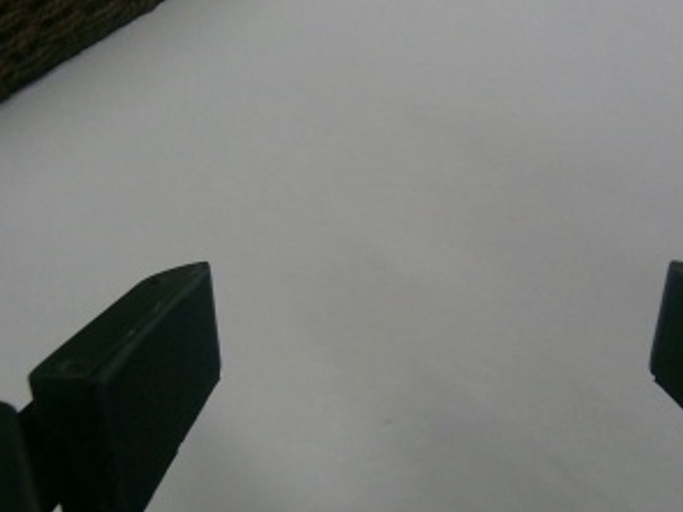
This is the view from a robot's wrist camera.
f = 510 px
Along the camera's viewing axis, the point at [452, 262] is 197 millimeters out.
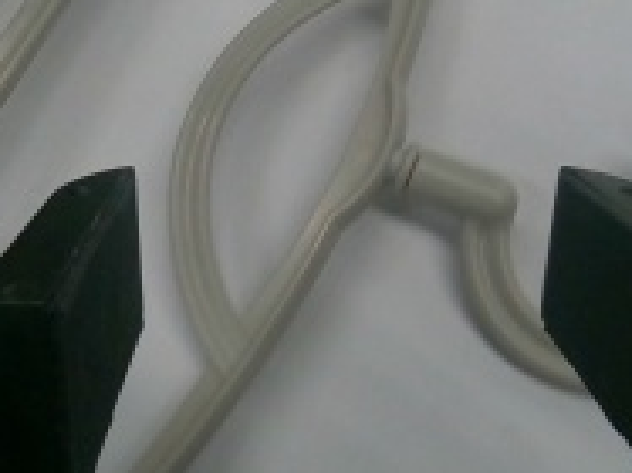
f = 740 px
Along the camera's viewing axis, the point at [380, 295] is 182 millimeters out.
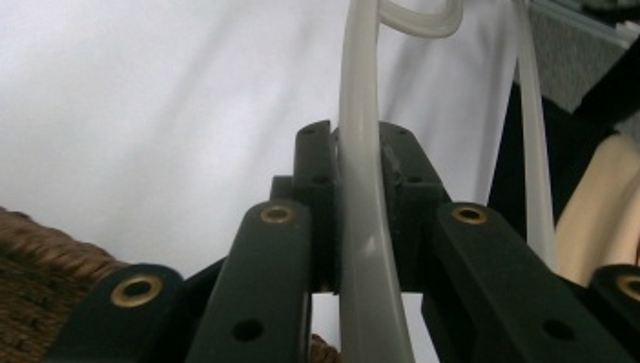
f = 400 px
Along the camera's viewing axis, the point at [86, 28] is 278 millimeters out.
